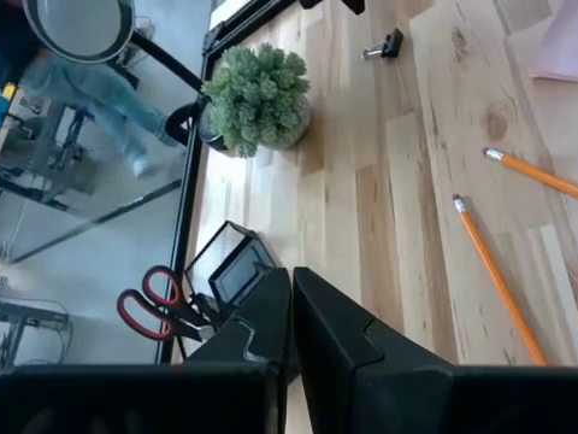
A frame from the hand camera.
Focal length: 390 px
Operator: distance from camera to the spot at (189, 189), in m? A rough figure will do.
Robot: 0.69
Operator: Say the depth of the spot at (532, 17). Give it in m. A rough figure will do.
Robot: 0.40
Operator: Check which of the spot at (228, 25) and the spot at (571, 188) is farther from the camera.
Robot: spot at (228, 25)
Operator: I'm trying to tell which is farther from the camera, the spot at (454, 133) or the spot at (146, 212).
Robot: spot at (146, 212)
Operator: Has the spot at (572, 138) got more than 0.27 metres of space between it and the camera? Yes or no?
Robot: yes
